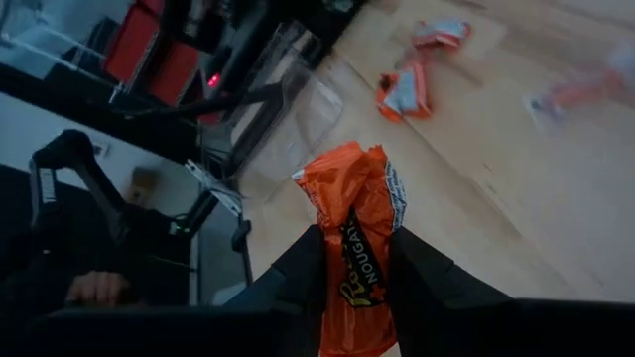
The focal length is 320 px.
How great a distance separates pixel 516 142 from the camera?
0.273 metres

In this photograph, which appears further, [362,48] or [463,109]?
[362,48]

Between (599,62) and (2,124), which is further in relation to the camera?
(2,124)

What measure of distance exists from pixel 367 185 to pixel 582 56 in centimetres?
27.6

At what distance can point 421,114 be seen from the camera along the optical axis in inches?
14.13

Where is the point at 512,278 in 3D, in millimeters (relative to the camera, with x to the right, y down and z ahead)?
(144, 73, 239)

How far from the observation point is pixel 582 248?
0.214m

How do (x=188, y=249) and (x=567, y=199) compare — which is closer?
(x=567, y=199)

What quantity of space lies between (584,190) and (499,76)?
0.449ft

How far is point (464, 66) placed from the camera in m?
0.344

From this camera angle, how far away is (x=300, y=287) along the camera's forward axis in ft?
0.211

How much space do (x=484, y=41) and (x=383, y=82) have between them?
4.84 inches

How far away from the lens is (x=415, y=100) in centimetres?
35.2

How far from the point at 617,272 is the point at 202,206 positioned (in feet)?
2.414

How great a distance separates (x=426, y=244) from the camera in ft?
0.280

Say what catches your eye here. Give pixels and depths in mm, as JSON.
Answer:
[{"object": "orange wrapped candy", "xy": [353, 214], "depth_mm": 92}]

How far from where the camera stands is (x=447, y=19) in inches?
15.33

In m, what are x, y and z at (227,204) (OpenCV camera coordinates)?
(-0.183, 0.050, 0.645)
